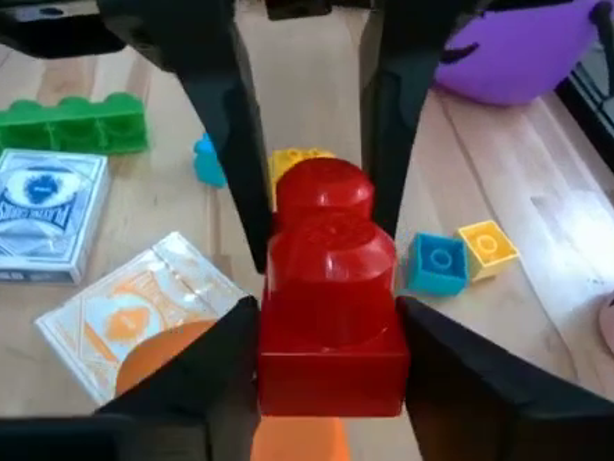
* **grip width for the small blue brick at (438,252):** 0.036 meters
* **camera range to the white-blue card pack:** 0.260 meters
